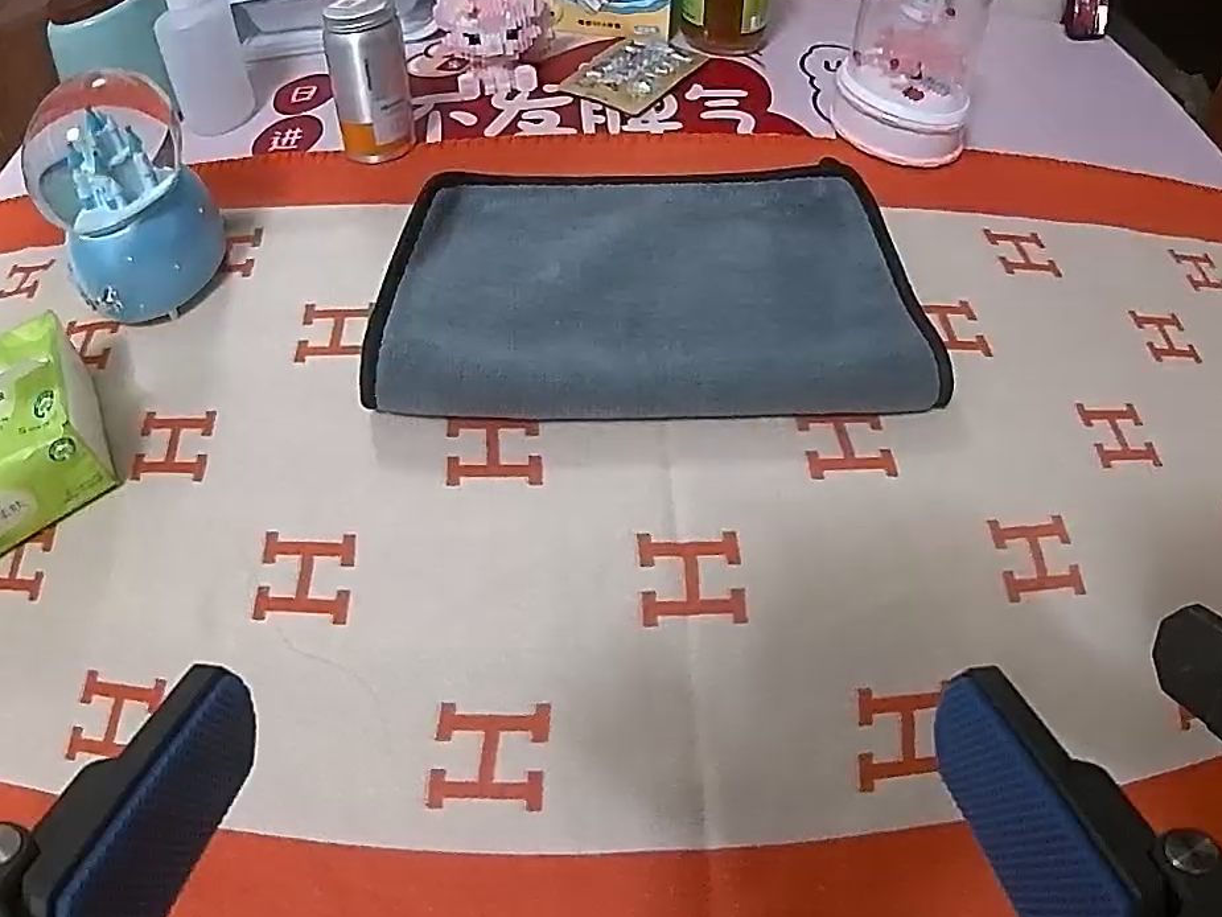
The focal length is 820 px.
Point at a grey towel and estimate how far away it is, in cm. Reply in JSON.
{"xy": [712, 296], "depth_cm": 43.2}
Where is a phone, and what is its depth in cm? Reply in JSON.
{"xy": [1087, 9], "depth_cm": 66.9}
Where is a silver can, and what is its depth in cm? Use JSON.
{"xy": [361, 28], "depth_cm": 44.9}
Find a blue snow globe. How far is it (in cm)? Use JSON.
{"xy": [103, 165], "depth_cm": 37.8}
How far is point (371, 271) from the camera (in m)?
0.461
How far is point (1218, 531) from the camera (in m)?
0.353
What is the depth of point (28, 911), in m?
0.056
